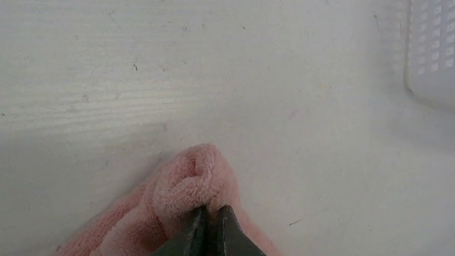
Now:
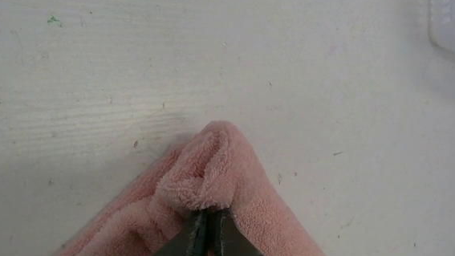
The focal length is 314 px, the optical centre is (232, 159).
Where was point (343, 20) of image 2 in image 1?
[307, 80]
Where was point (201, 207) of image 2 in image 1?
moved
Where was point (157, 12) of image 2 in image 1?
[85, 103]
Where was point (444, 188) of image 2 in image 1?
[412, 238]
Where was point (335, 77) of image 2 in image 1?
[295, 143]
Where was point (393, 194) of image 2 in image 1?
[355, 254]
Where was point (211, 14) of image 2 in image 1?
[150, 97]
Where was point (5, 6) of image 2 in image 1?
out of view
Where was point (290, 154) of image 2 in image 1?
hidden
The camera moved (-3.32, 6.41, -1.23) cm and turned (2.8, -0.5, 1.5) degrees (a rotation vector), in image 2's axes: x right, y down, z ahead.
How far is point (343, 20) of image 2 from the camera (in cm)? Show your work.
Match in image 1: (307, 80)
Lens distortion: small
Without the rotation = (307, 80) rotated by (-2.8, 0.5, -1.5) degrees = (307, 94)
Shift in y = 94 − 20 = 74 px
Pixels from centre = 94 − 159 = -65 px
Depth = (focal length × move down − pixels from centre × move ahead) / shift = (314 × 6.41 − (-65) × (-1.23)) / 74 = (2012.74 − 79.95) / 74 = 1932.79 / 74 = 26.1 cm
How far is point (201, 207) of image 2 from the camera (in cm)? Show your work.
Match in image 1: it moved, so can't triangulate
Estimated depth ≈ 13.4 cm
